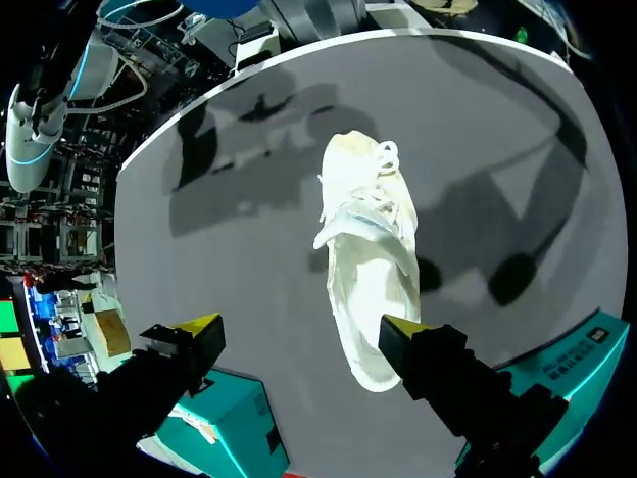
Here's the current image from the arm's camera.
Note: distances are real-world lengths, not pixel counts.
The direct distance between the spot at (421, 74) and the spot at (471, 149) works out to 6.2 in.
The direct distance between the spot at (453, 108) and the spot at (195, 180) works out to 19.1 in.
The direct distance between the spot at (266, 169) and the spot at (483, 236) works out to 13.2 in.
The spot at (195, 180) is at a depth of 14.9 in.
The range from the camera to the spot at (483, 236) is 9.0 in.
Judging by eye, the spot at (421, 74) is 10.0 in from the camera.
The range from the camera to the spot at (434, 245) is 9.9 in.
